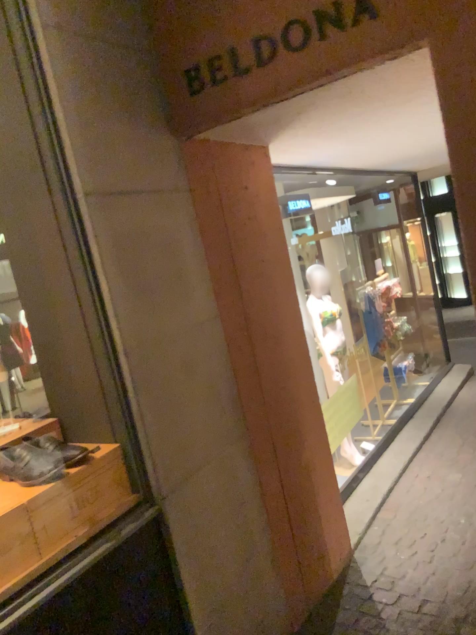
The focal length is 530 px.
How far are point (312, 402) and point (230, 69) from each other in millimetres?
1560

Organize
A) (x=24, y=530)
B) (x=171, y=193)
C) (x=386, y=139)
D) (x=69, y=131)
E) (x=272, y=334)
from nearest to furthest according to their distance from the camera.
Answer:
(x=24, y=530) → (x=69, y=131) → (x=171, y=193) → (x=272, y=334) → (x=386, y=139)

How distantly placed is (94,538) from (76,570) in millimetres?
110

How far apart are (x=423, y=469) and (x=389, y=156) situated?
2.24 meters

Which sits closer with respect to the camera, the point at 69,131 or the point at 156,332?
the point at 69,131

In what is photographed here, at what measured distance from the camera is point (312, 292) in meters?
4.57

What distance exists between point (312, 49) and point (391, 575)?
2335 millimetres

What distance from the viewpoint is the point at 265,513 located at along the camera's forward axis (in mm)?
2213

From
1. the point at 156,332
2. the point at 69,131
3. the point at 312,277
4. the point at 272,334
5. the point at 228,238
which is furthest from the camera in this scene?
the point at 312,277

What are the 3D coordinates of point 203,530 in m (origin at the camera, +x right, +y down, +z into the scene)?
(-0.12, 0.78, 1.88)

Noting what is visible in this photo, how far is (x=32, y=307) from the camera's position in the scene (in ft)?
6.08

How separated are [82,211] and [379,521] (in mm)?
2485

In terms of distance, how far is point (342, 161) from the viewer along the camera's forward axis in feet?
12.3

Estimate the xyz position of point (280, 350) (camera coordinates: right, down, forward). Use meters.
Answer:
(0.20, 0.18, 2.47)

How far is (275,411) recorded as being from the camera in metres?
2.38

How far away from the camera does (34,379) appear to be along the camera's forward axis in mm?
1971

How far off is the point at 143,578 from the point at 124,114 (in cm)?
152

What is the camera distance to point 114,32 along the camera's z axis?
5.98ft

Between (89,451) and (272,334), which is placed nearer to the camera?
(89,451)

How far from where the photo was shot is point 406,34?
157 cm

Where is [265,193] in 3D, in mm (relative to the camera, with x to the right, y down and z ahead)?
(134, -552, 2506)

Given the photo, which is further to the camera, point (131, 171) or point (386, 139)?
point (386, 139)

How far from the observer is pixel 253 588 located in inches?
81.5
